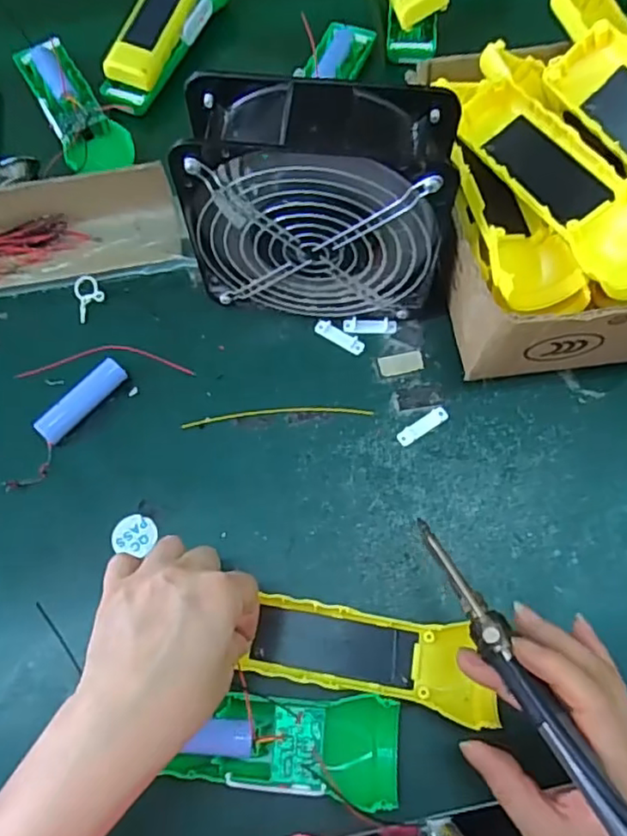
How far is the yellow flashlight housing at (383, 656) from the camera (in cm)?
34.5
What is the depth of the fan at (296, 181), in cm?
38.2
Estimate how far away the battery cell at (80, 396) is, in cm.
40.7
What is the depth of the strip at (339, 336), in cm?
43.1
